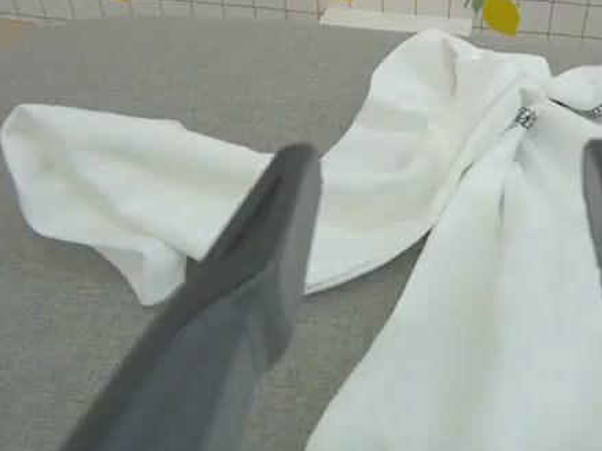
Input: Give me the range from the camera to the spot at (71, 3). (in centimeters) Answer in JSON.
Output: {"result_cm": 109.1}
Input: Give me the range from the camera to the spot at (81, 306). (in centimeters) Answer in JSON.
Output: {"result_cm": 28.5}
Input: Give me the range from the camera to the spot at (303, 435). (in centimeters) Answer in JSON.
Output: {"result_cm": 23.2}
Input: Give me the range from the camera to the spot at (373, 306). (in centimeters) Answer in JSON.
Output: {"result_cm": 26.5}
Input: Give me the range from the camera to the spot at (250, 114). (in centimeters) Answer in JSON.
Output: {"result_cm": 37.5}
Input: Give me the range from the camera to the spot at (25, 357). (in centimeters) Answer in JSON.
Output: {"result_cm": 27.1}
